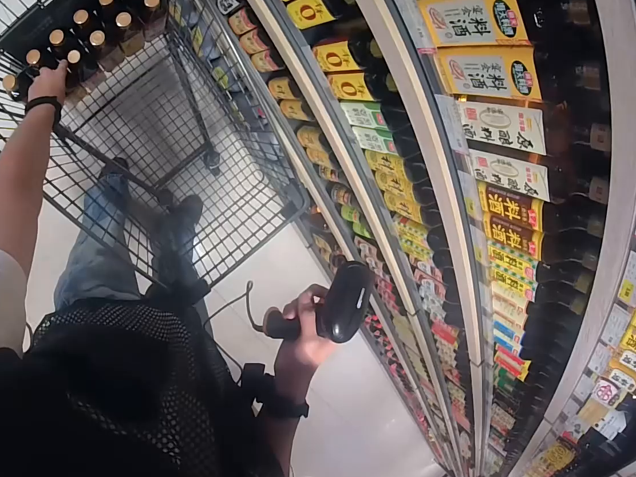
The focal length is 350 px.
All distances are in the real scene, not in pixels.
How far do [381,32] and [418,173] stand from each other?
0.336 m

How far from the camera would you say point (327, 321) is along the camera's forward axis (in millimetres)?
419

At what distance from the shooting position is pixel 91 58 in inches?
21.03

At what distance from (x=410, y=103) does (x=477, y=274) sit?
0.388 meters

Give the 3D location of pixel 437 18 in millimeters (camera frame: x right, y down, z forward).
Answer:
(153, -246, 338)

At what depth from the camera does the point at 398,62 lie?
410 millimetres

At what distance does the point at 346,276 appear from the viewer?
17.14 inches

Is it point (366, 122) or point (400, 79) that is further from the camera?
point (366, 122)

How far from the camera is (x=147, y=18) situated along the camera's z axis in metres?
0.567

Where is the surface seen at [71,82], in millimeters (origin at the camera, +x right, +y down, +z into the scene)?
(-497, -314, 541)

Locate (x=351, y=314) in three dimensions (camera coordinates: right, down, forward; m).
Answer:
(0.043, 0.093, 0.426)

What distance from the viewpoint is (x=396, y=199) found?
77.9 cm

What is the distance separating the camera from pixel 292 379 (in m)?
0.429

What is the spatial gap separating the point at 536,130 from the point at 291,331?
0.421 m

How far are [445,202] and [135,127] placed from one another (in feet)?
2.464

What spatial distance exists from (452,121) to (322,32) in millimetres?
346

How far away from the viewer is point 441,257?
0.809 m

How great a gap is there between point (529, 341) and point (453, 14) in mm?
671

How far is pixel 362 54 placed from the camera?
521mm
